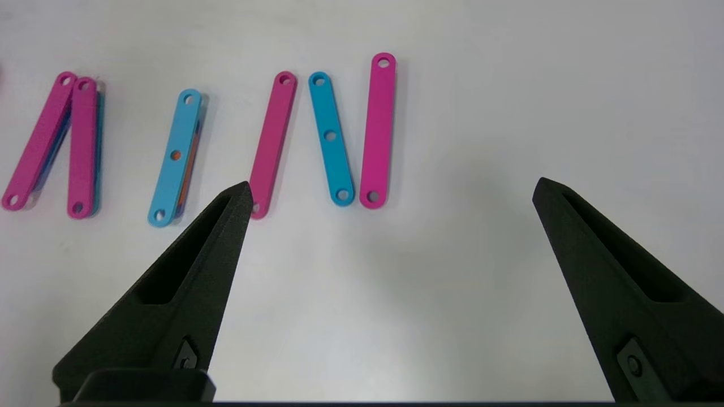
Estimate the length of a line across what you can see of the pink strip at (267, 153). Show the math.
Real size ≈ 12.8 cm
Opposite edges: (253, 218), (287, 71)
Size in pixels = sqrt((287 - 253)^2 + (218 - 71)^2) = 151 px
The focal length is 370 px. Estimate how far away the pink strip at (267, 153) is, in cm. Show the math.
Depth = focal length * real size / size in pixels = 370 * 12.8 / 151 = 31.4 cm
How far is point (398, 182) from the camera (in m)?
0.283
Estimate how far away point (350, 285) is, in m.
0.266
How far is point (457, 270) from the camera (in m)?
0.261
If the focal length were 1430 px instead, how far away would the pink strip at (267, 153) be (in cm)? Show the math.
Depth = focal length * real size / size in pixels = 1430 * 12.8 / 151 = 121.2 cm
